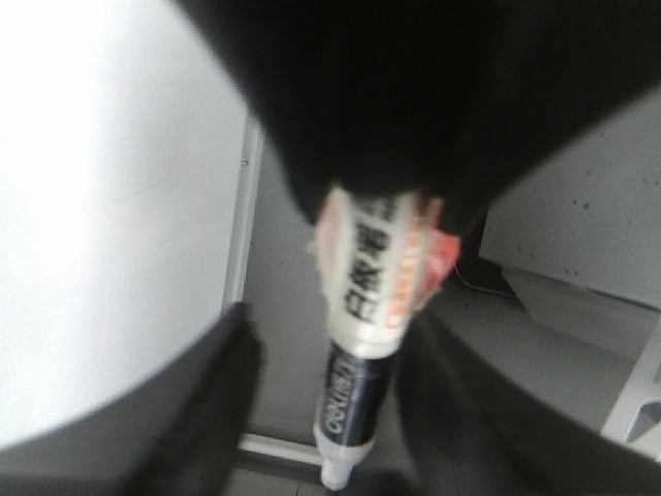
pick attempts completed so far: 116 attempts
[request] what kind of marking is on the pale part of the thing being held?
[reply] printed chinese characters
[request] Between the point at [42, 465] and the point at [215, 112], what's closest to the camera?
[reply] The point at [42, 465].
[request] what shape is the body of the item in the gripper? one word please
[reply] cylindrical
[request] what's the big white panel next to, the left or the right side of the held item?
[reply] the big white panel is to the left of the held item.
[request] Which is closest to the camera between the point at [243, 235] and the point at [122, 90]?
[reply] The point at [122, 90].
[request] Tell me the distance from the viewpoint to the marker located at [356, 342].
[reply] 9.2 centimetres.
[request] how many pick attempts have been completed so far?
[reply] 116 pick attempts have been completed so far.
